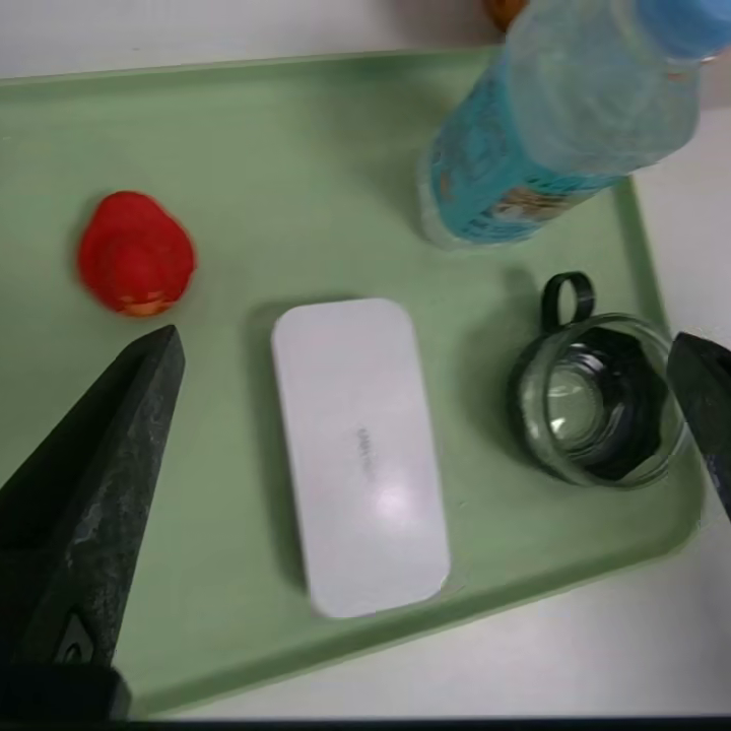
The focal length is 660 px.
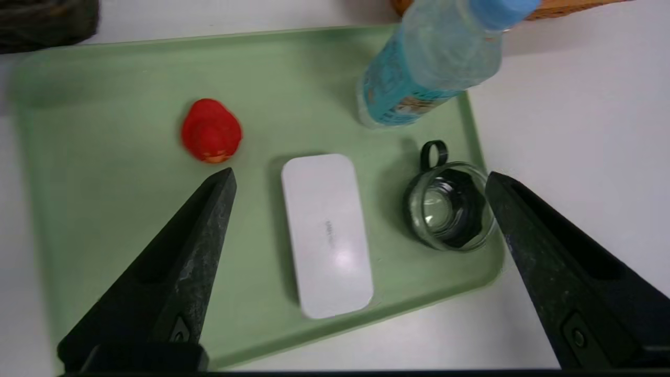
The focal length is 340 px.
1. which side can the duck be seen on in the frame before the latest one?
left
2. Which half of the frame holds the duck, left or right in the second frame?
left
